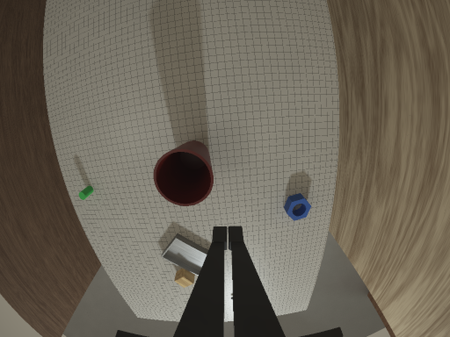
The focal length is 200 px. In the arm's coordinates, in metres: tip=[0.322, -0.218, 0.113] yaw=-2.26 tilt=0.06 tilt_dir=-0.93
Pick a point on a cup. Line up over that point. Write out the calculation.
Cup: at (185, 174)
Spot straight below the gripper: (225, 159)
Gap right in the image ~ -0.057 m
Gap up in the image ~ -0.012 m
Image right, in the arm's axes = (cos(yaw), sin(yaw)) = (cos(-2.26), sin(-2.26)) = (-0.636, -0.772)
Image up, in the arm's axes = (-sin(yaw), cos(yaw)) = (0.772, -0.636)
Move = gap right * image right + gap up * image up = -0.057 * (-0.636, -0.772) + (-0.012) * (0.772, -0.636) = (0.027, 0.052) m
New position = tip + move = (0.322, -0.218) + (0.027, 0.052) = (0.349, -0.166) m
Distance to move = sqrt(0.027**2 + 0.052**2) = 0.059 m
Lined up to begin with (within 0.02 m)? 0.059 >= 0.02, so no
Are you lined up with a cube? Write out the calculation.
Cube: at (184, 277)
Spot straight below the gripper: (225, 159)
Gap right in the image ~ -0.086 m
Gap up in the image ~ -0.231 m
Image right, in the arm's axes = (cos(yaw), sin(yaw)) = (cos(-2.26), sin(-2.26)) = (-0.636, -0.772)
Image up, in the arm's axes = (-sin(yaw), cos(yaw)) = (0.772, -0.636)
Move = gap right * image right + gap up * image up = -0.086 * (-0.636, -0.772) + (-0.231) * (0.772, -0.636) = (-0.124, 0.213) m
New position = tip + move = (0.322, -0.218) + (-0.124, 0.213) = (0.198, -0.005) m
Distance to move = sqrt((-0.124)**2 + 0.213**2) = 0.246 m
Lined up (within 0.02 m)? 0.246 >= 0.02, so no
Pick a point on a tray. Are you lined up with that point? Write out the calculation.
Tray: at (185, 254)
Spot straight below the gripper: (225, 159)
Gap right in the image ~ -0.080 m
Gap up in the image ~ -0.188 m
Image right, in the arm's axes = (cos(yaw), sin(yaw)) = (cos(-2.26), sin(-2.26)) = (-0.636, -0.772)
Image up, in the arm's axes = (-sin(yaw), cos(yaw)) = (0.772, -0.636)
Move = gap right * image right + gap up * image up = -0.080 * (-0.636, -0.772) + (-0.188) * (0.772, -0.636) = (-0.094, 0.181) m
New position = tip + move = (0.322, -0.218) + (-0.094, 0.181) = (0.228, -0.037) m
Distance to move = sqrt((-0.094)**2 + 0.181**2) = 0.204 m
Lined up (within 0.02 m)? 0.204 >= 0.02, so no
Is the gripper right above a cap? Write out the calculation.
Cap: at (85, 192)
Spot straight below the gripper: (225, 159)
Gap right in the image ~ -0.247 m
Gap up in the image ~ -0.044 m
Image right, in the arm's axes = (cos(yaw), sin(yaw)) = (cos(-2.26), sin(-2.26)) = (-0.636, -0.772)
Image up, in the arm's axes = (-sin(yaw), cos(yaw)) = (0.772, -0.636)
Move = gap right * image right + gap up * image up = -0.247 * (-0.636, -0.772) + (-0.044) * (0.772, -0.636) = (0.123, 0.219) m
New position = tip + move = (0.322, -0.218) + (0.123, 0.219) = (0.445, 0.001) m
Distance to move = sqrt(0.123**2 + 0.219**2) = 0.251 m
Lined up (within 0.02 m)? 0.251 >= 0.02, so no
